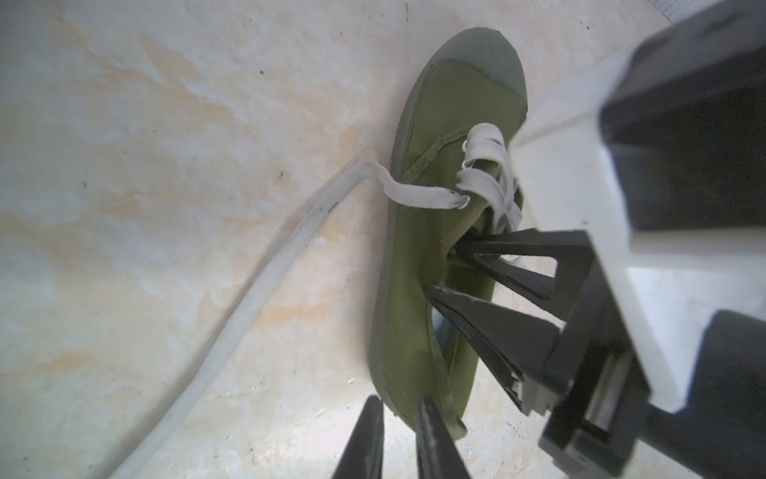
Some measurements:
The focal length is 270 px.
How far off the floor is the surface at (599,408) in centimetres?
approx. 13.2 centimeters
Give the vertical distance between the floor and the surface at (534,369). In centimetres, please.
approx. 11.6 centimeters
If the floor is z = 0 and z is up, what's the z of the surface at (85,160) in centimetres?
approx. 0.0 centimeters
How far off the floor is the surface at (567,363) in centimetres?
approx. 12.3 centimeters
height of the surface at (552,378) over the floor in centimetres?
approx. 12.2 centimeters
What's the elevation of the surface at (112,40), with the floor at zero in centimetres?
approx. 0.0 centimeters
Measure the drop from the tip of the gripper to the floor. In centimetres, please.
approx. 9.1 centimeters
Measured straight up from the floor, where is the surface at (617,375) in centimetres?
approx. 13.3 centimeters
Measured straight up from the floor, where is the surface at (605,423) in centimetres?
approx. 13.4 centimeters
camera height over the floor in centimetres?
approx. 17.7 centimeters
